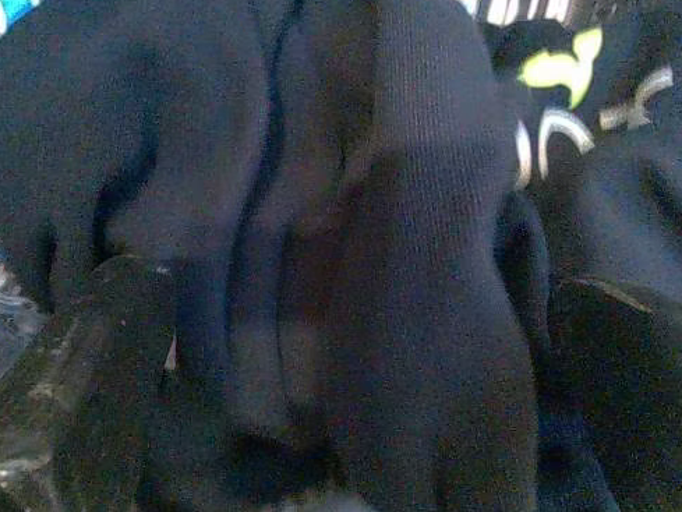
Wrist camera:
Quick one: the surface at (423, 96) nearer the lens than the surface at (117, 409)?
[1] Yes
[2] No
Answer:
2
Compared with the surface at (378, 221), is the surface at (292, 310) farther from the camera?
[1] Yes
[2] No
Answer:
1
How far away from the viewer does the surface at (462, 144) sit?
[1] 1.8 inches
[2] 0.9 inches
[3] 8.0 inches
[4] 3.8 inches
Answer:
4
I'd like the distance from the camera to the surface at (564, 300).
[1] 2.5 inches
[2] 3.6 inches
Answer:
2
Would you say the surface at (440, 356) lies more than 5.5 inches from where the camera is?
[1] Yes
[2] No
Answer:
2
